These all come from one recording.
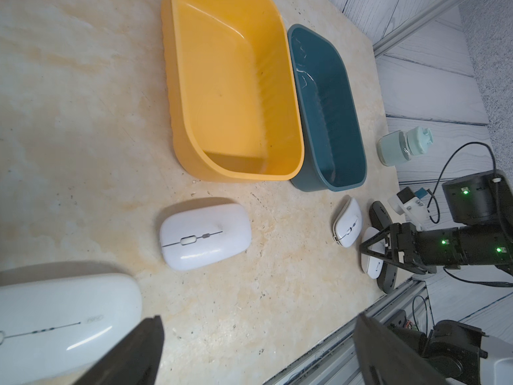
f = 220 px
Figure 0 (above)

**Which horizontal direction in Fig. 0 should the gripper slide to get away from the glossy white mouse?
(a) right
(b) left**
b

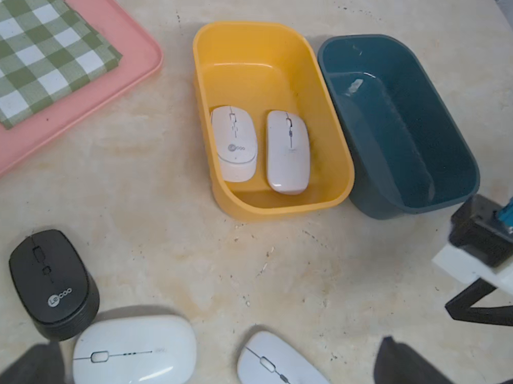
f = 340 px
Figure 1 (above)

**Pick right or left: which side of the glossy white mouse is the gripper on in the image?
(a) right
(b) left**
a

